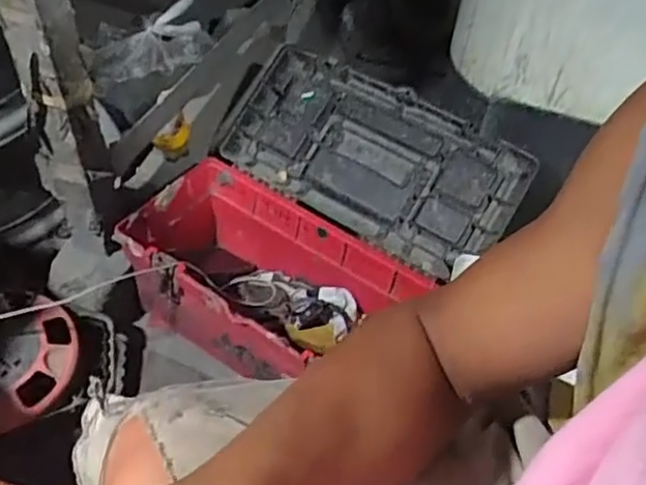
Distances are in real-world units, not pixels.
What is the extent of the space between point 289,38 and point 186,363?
2.747 ft

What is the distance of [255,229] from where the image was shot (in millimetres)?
969

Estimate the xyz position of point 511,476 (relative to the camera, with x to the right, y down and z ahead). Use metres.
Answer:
(0.123, 0.152, 0.440)

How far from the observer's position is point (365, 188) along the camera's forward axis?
942 mm

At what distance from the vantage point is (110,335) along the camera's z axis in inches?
34.71

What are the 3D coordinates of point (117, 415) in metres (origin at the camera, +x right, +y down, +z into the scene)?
(-0.121, 0.102, 0.400)

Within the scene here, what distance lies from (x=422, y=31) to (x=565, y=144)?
0.661 m

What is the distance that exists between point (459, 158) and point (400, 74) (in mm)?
614

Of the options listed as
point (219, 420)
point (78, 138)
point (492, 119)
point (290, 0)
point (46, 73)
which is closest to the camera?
point (219, 420)

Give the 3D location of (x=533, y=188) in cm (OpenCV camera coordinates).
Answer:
(28.3, -7.3, 90.9)

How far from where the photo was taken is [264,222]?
0.952 m

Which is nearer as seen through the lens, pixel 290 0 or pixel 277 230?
pixel 277 230

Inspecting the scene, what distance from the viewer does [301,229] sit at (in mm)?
928

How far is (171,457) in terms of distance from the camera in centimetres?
35.8

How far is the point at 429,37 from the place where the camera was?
1.468 meters

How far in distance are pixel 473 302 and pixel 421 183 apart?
55.8cm

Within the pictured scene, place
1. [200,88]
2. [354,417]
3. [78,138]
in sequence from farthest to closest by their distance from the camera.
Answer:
1. [200,88]
2. [78,138]
3. [354,417]

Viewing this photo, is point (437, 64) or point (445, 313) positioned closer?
point (445, 313)

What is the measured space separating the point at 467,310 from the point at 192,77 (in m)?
0.739

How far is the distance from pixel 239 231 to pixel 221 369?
0.647ft

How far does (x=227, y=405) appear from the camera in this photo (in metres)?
0.387

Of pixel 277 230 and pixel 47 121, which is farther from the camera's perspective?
pixel 277 230

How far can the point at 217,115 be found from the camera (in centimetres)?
110.7
